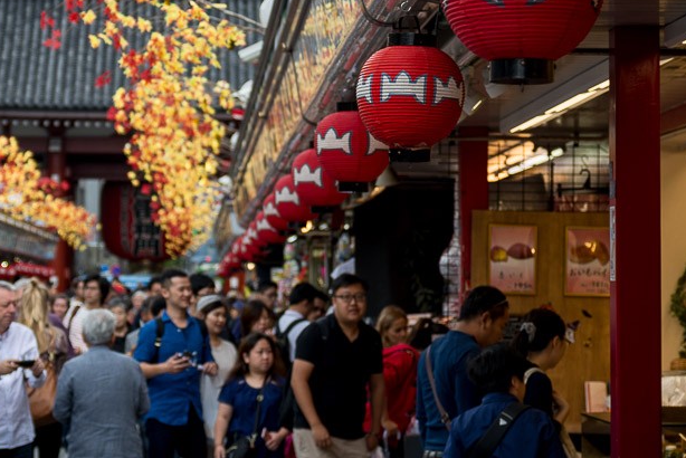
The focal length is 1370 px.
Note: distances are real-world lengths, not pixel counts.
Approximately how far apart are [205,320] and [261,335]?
1.18 metres

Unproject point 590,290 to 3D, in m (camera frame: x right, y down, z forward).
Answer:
(2.11, 0.53, 11.75)

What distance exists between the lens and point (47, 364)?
9.68 metres

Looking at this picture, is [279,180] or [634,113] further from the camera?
[279,180]

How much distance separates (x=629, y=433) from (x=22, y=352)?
13.7 ft

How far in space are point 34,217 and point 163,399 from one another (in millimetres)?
27216

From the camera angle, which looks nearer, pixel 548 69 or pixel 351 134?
pixel 548 69

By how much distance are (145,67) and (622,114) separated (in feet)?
86.9

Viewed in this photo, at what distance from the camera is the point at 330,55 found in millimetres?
8680

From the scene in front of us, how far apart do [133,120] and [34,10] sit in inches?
795

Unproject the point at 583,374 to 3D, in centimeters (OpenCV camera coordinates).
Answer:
(203, 123, 1164)

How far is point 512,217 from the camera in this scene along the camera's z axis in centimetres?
1165

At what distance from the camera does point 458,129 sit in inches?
468

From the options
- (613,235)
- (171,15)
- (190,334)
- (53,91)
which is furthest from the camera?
(53,91)

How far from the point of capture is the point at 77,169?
41.5m

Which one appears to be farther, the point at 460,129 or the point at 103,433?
the point at 460,129

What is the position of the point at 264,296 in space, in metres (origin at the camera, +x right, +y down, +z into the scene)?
(-1.07, 0.92, 18.56)

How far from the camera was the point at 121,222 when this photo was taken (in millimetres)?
45449

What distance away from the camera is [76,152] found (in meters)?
40.1

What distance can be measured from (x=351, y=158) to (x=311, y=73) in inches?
86.7

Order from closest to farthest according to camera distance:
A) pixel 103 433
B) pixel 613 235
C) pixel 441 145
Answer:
1. pixel 613 235
2. pixel 103 433
3. pixel 441 145

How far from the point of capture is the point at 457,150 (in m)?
13.1

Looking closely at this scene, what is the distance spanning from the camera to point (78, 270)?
63.6 m
